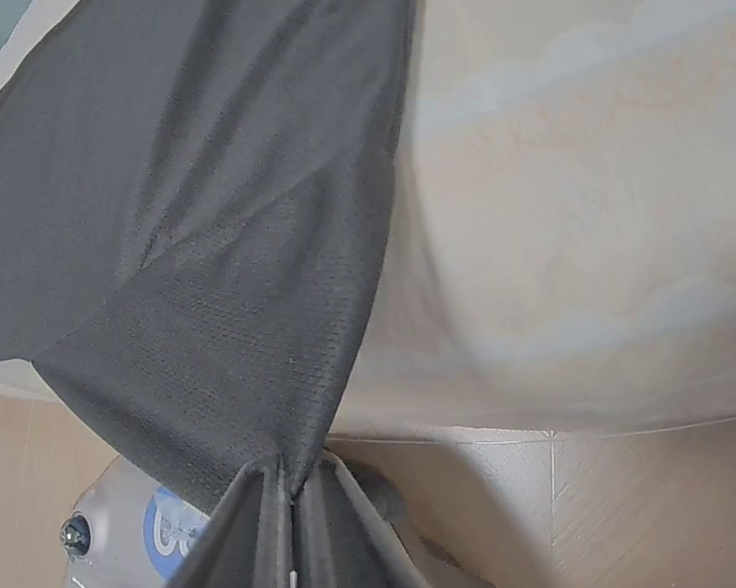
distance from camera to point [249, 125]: 153 mm.
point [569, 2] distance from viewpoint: 110 mm.
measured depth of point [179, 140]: 171 mm.
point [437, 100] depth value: 124 mm.
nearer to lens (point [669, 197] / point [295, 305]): Point [669, 197].
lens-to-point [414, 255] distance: 119 mm.
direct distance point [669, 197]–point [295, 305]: 95 mm.
